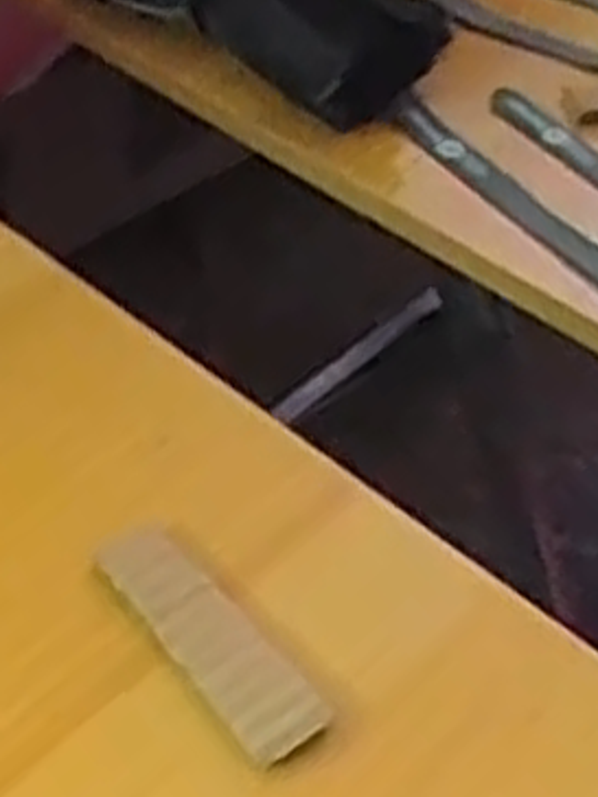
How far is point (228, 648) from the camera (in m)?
0.426
